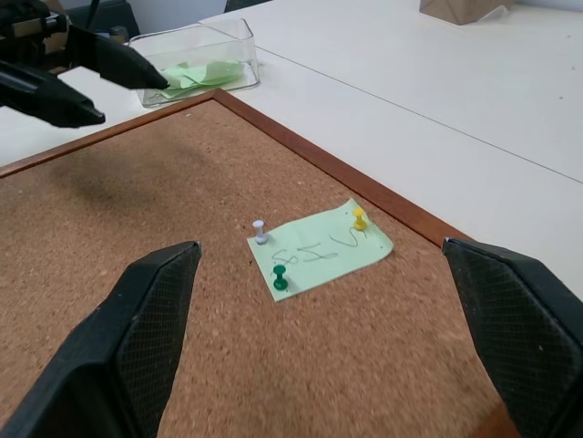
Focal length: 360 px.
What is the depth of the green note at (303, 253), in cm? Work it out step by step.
Actual size ≈ 7.5 cm
Edges: (260, 271), (376, 224)
Size in pixels = sqrt((376 - 260)^2 + (271 - 224)^2) = 125 px
Depth = focal length * actual size / size in pixels = 360 * 7.5 / 125 = 21.6 cm
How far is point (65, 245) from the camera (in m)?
0.233
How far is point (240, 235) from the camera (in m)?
0.225
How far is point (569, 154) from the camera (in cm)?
27.3
